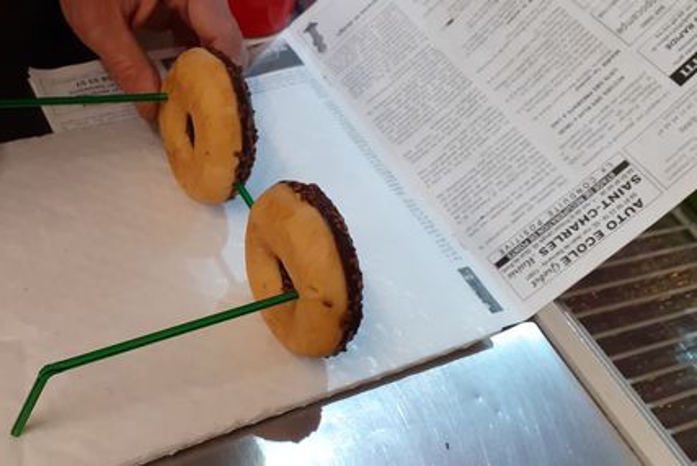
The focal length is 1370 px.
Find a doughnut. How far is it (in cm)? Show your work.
Position in the image: (306, 268)
Opposite edges: (279, 182), (328, 355)
Apparent span = √((328 - 279)² + (355 - 182)²) = 180 px
Actual span ≈ 8.3 cm
Depth = focal length · actual span / apparent span = 1370 · 8.3 / 180 = 63.2 cm
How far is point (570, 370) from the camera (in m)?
0.68
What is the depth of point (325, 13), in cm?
79.9
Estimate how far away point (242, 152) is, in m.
0.68
